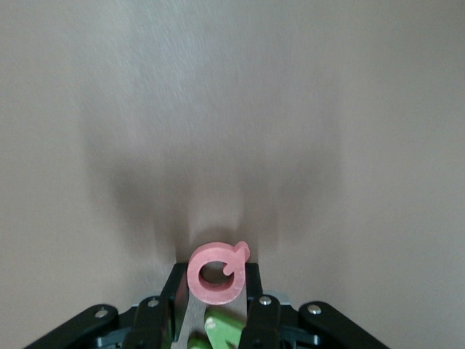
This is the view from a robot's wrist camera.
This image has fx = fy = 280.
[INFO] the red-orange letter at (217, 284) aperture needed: 0.030m.
